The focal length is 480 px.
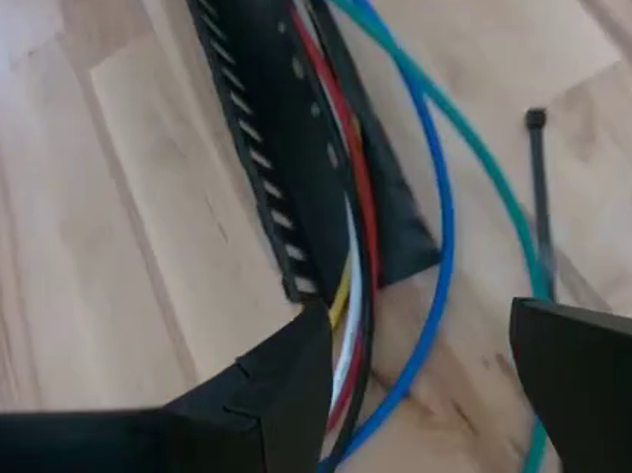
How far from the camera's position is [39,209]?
26.6 cm

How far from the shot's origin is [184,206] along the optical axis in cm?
23.6

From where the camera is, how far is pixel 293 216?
0.681 feet

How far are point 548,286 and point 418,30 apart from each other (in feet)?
0.42

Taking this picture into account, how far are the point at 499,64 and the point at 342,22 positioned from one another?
0.255 feet

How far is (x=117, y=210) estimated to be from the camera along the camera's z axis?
0.25 m

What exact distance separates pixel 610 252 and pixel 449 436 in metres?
0.09

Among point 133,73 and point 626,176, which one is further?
point 133,73

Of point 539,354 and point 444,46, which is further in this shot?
point 444,46

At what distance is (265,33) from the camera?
0.23 m

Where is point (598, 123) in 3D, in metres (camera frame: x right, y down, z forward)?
(0.113, -0.046, 0.178)

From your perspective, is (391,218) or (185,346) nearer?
(391,218)

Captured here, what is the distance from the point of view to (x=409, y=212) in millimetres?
195

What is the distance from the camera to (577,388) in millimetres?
76

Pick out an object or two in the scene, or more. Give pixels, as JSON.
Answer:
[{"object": "black zip tie", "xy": [539, 188]}]

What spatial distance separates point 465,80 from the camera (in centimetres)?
20.1

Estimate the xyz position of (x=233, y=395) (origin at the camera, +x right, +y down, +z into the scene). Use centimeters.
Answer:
(-1.1, 2.1, 6.5)

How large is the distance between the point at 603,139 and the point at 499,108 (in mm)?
43
